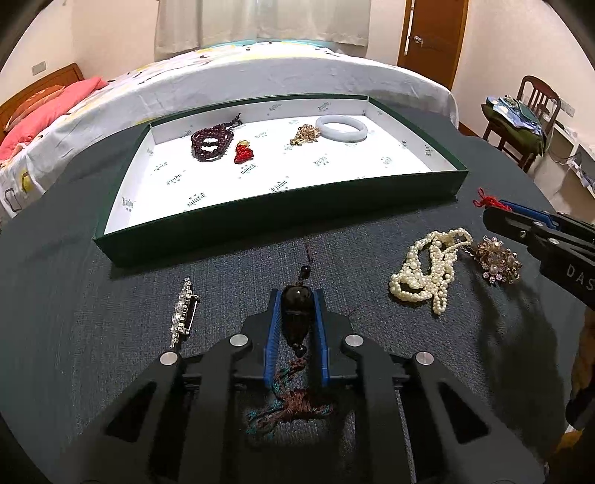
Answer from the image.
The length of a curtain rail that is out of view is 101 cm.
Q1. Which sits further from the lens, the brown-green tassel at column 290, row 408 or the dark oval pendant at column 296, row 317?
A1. the dark oval pendant

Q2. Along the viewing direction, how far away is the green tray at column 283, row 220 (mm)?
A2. 153 millimeters

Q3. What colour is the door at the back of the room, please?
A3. Brown

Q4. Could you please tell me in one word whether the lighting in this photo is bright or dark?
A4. Bright

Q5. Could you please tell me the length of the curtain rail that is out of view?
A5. The curtain rail is 101 cm long.

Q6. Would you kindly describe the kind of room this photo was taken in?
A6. It was taken in a bedroom, with a bed in the background.

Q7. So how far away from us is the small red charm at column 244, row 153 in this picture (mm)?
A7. 213 millimeters

